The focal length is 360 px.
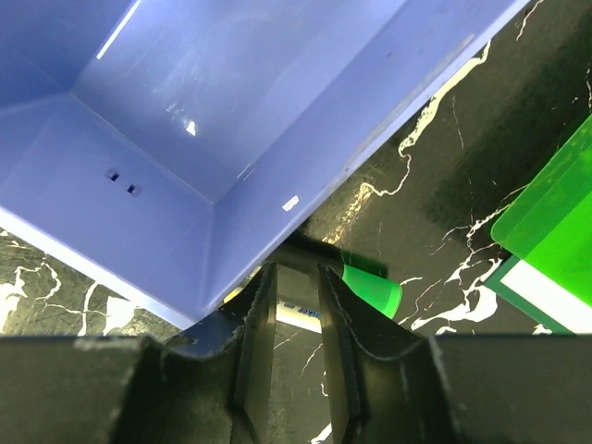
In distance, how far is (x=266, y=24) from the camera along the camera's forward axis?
131 millimetres

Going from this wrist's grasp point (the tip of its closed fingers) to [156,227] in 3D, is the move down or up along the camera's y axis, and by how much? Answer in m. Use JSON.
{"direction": "up", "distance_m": 0.019}

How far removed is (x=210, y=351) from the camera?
66 millimetres

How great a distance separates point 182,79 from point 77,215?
0.073m

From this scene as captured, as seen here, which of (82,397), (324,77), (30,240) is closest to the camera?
(82,397)

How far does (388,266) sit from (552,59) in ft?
0.374

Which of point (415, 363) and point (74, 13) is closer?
point (415, 363)

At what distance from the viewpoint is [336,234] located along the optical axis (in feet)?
0.564

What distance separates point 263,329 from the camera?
4.42 inches

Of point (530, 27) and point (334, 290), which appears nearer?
point (334, 290)

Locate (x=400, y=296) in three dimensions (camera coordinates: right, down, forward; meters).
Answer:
(0.049, 0.034, 0.176)

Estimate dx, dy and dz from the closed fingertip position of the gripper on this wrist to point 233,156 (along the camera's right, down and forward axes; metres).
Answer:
(-0.026, -0.048, 0.002)

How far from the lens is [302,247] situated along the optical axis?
0.173 meters

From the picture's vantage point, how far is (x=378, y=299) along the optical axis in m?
0.171

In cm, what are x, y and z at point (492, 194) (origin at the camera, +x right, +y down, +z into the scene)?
(9.2, -1.5, 17.3)

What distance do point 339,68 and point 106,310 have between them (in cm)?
15.4

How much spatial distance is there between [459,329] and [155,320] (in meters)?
0.166

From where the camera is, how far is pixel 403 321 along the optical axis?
0.199m

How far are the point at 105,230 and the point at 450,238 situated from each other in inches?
6.02

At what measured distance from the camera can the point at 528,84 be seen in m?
0.153

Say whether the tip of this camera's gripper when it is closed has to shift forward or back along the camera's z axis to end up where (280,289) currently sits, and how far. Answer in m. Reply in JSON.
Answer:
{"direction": "forward", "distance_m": 0.029}

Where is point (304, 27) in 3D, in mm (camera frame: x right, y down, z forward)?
(2, -73, 132)

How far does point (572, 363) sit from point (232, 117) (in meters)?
0.135

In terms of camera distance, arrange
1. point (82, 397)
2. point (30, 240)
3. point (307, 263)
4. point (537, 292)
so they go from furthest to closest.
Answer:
point (537, 292), point (307, 263), point (30, 240), point (82, 397)

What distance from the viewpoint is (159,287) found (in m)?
0.091

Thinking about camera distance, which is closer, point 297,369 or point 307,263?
point 307,263

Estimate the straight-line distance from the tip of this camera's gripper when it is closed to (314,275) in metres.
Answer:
0.028
